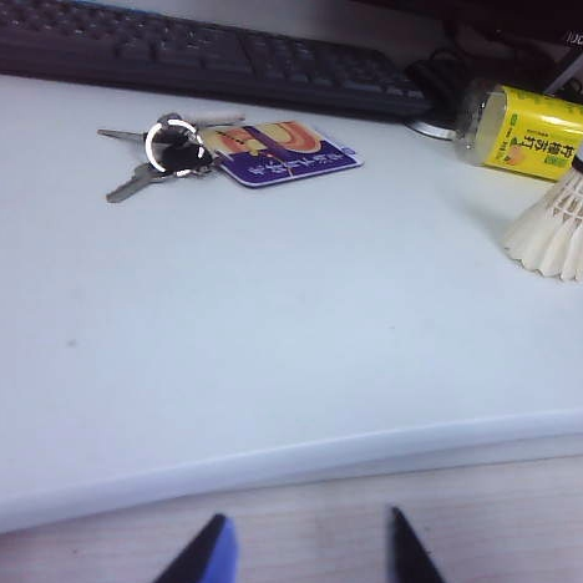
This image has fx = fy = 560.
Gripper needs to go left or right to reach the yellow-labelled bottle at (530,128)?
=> right
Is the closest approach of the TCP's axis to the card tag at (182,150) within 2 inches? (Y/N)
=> N
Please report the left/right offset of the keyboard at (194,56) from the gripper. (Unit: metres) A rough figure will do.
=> 0.12 to the left
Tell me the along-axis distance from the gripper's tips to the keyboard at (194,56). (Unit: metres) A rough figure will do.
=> 0.40
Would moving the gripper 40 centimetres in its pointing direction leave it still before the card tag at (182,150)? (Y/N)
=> N
